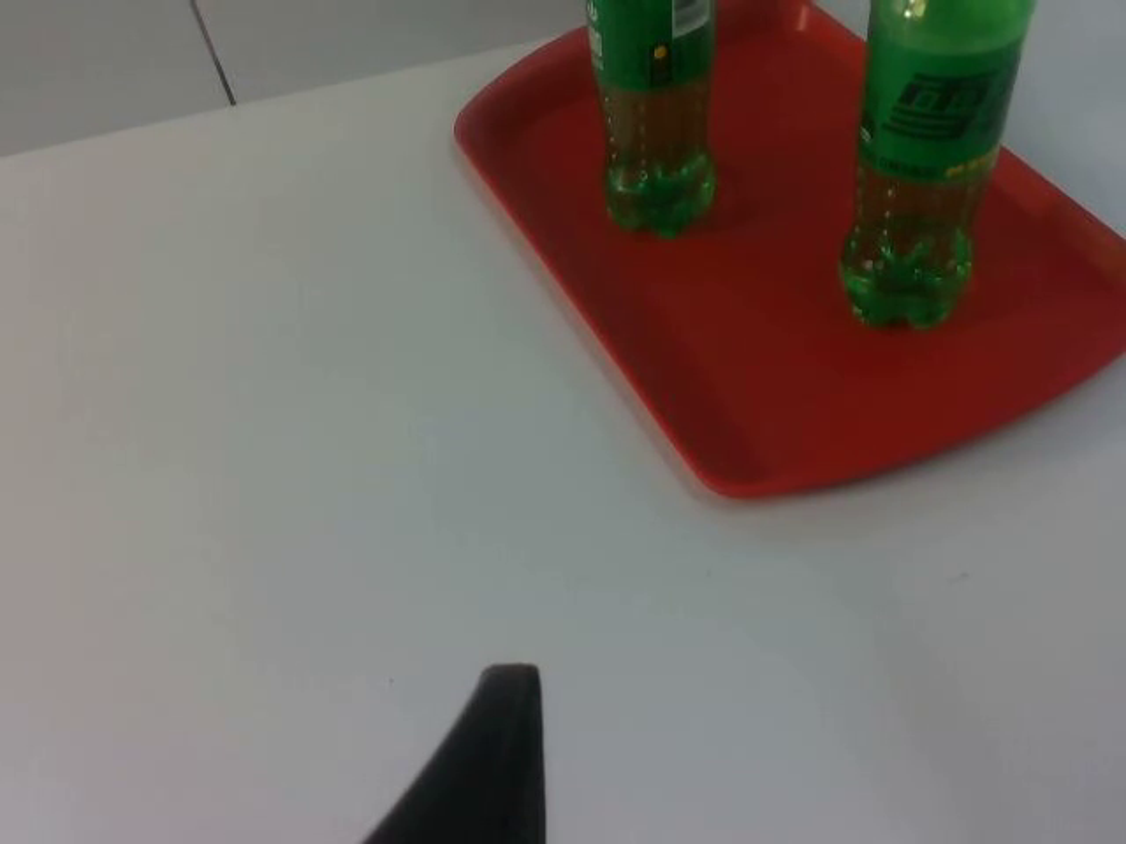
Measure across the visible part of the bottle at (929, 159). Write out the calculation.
Actual size: about 5.6 cm
Opposite edges: (859, 152), (993, 167)
Size in pixels = sqrt((993 - 859)^2 + (167 - 152)^2) = 135 px
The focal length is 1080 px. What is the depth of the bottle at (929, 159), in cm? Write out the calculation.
Distance = focal length * actual size / size in pixels = 1080 * 5.6 / 135 = 44.8 cm
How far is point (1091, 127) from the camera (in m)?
0.63
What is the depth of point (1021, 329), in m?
0.53
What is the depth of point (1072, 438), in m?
0.49
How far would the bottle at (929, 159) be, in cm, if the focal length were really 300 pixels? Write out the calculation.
Distance = focal length * actual size / size in pixels = 300 * 5.6 / 135 = 12.4 cm
